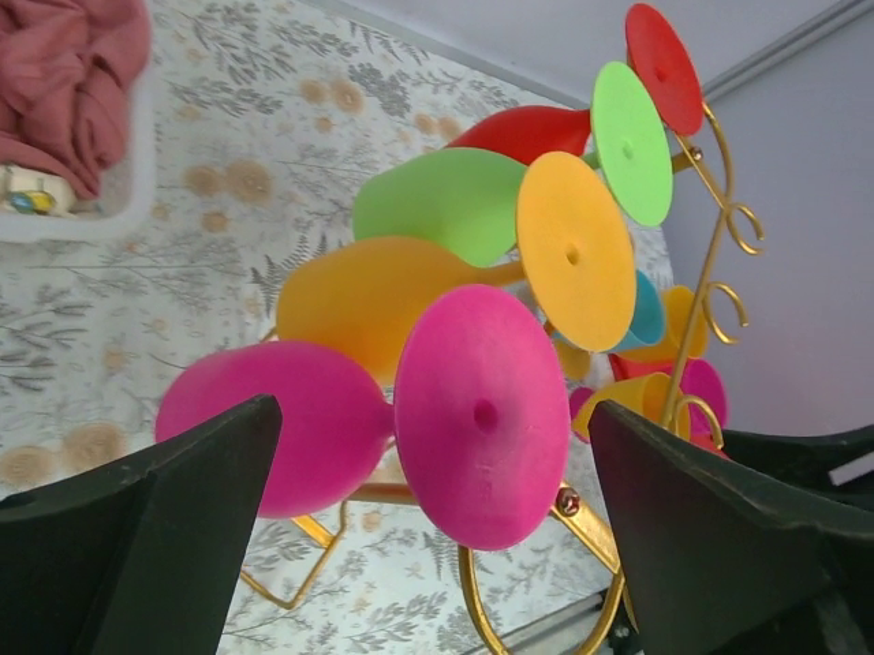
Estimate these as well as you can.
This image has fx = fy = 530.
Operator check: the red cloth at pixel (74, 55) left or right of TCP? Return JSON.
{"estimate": "left"}
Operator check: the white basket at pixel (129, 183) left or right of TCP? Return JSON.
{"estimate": "left"}
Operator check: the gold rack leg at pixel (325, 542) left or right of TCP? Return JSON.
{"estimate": "left"}
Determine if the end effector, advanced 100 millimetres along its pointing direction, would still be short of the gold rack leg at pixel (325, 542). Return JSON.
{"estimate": false}
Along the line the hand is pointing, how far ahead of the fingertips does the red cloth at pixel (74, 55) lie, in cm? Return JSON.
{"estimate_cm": 26.1}
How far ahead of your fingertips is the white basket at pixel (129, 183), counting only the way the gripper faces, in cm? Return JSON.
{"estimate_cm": 21.3}
